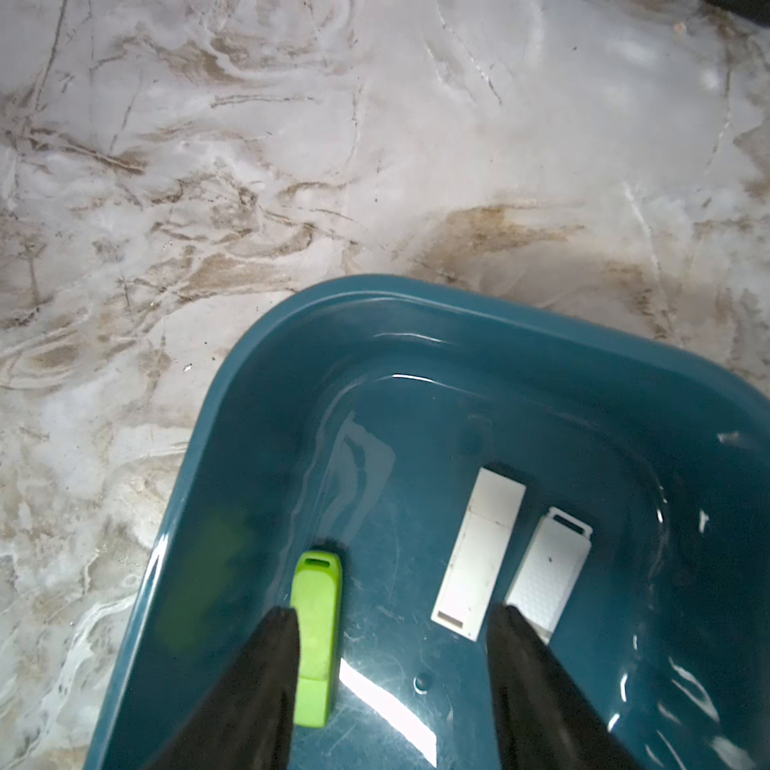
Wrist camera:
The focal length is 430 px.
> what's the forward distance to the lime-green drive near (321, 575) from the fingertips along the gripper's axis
0.055 meters
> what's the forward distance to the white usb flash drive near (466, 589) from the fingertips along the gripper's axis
0.048 meters
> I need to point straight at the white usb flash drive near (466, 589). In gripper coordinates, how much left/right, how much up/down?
0.025 meters to the right; 0.046 meters down
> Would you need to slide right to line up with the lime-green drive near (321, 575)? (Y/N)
N
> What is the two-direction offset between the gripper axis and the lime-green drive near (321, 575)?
0.030 meters to the left; 0.048 meters down
